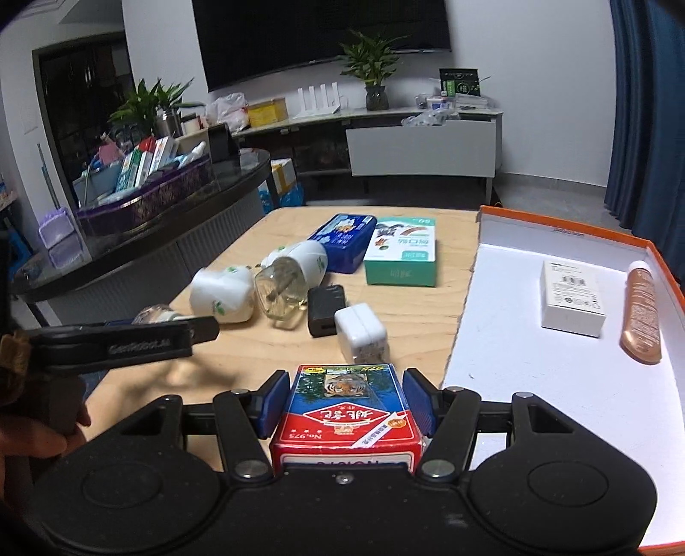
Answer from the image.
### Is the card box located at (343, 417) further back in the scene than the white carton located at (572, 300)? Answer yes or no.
No

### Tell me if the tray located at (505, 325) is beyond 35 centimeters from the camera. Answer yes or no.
No

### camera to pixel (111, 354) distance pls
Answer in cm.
About 12.9 centimeters

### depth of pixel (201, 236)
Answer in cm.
About 57.8 centimeters

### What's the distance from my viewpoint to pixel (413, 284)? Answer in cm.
About 32.0 centimeters

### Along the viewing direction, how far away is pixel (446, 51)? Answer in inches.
About 45.2 inches

